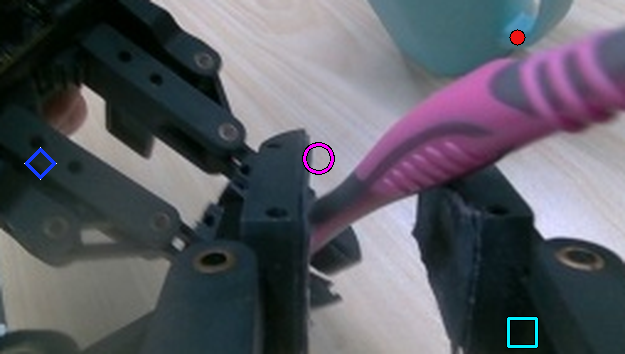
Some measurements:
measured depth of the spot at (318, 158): 278 millimetres
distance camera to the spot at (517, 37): 230 millimetres
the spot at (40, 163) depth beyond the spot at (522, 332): 45 millimetres
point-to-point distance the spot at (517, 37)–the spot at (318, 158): 112 millimetres
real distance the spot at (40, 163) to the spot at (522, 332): 105 millimetres
